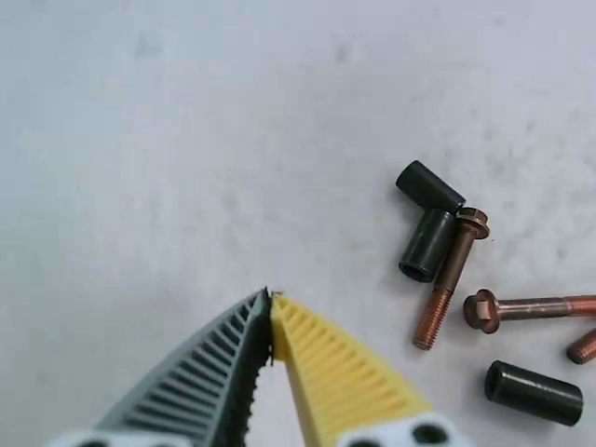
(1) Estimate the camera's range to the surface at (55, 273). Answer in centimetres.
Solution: 22.1 centimetres
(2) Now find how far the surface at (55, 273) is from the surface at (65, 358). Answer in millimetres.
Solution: 46 millimetres
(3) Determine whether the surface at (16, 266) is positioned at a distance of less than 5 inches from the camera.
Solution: no
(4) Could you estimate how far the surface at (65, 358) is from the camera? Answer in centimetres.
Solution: 20.1 centimetres
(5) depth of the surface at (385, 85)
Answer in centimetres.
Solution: 26.2 centimetres
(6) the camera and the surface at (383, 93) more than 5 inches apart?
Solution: yes
